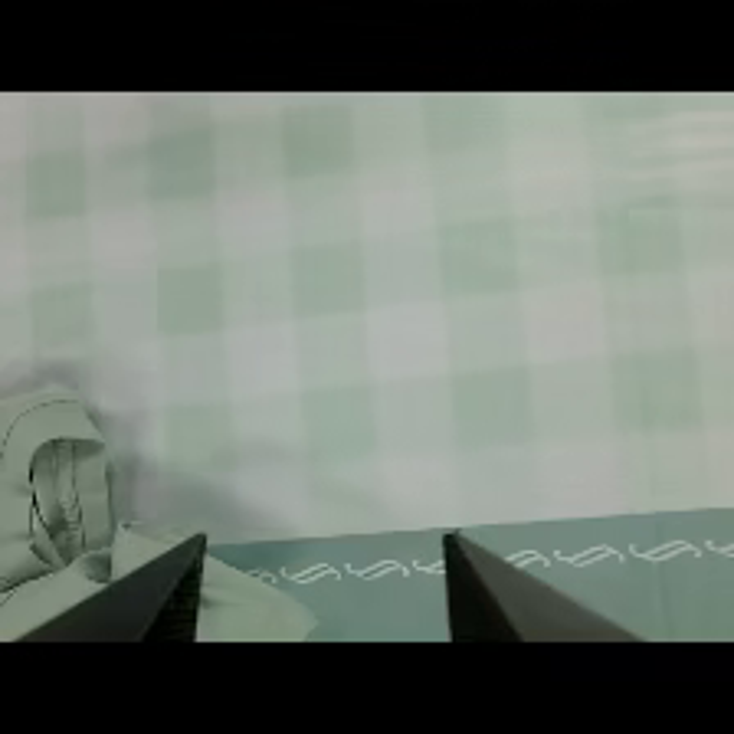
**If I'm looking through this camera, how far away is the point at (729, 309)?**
roughly 37.6 cm

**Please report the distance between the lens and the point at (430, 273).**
roughly 40.1 cm

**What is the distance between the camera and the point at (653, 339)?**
roughly 38.0 cm

